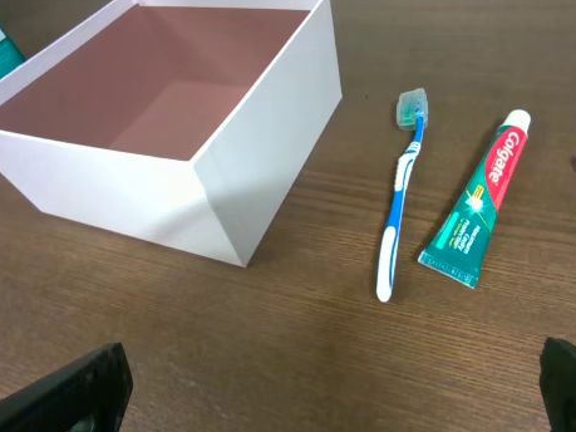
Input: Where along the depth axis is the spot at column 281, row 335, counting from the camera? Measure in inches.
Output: Seen from the camera, the spot at column 281, row 335 lies at a depth of 9.1 in.
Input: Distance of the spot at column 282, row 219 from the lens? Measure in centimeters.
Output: From where the picture was taken, the spot at column 282, row 219 is about 28.7 cm away.
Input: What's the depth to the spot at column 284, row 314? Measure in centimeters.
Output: The estimated depth of the spot at column 284, row 314 from the camera is 24.0 cm.
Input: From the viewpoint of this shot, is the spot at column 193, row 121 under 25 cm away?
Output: No
